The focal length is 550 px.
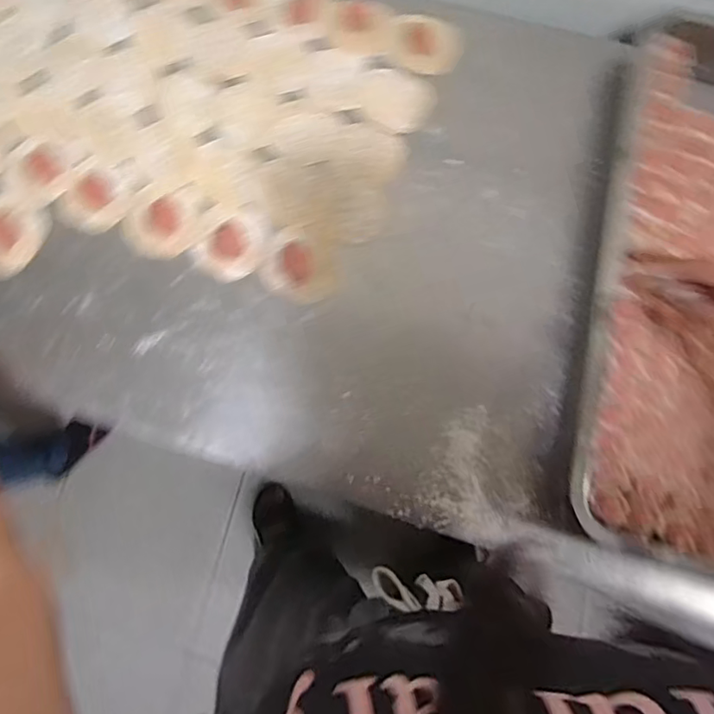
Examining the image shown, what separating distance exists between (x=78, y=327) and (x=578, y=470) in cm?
49.7

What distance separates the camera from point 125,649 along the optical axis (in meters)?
1.204

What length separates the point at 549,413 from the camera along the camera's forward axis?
0.595m

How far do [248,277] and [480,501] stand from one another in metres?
0.316

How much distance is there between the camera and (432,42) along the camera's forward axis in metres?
0.632

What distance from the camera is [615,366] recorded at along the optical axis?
577mm

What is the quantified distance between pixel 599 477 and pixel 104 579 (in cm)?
106.8

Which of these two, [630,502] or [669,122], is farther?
[669,122]

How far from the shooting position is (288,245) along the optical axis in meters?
0.582

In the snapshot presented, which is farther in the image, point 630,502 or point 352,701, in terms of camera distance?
point 630,502

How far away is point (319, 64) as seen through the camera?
2.014 feet

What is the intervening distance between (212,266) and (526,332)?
0.337 m

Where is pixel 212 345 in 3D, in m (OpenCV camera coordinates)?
(-0.154, -0.014, 0.561)

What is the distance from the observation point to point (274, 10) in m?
0.611

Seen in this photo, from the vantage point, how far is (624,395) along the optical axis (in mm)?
573

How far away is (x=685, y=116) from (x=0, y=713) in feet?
2.528

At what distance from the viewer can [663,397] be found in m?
0.578

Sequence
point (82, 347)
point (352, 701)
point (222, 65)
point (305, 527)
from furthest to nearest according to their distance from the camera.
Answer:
point (305, 527)
point (222, 65)
point (82, 347)
point (352, 701)

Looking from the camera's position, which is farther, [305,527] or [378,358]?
[305,527]

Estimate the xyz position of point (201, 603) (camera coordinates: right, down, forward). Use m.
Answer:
(-0.355, 0.528, 1.272)

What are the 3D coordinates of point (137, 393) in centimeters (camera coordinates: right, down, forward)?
(-22.4, 3.5, 53.9)

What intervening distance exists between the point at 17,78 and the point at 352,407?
54.7 centimetres

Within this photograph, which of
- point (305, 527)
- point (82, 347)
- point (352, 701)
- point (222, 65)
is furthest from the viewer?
point (305, 527)
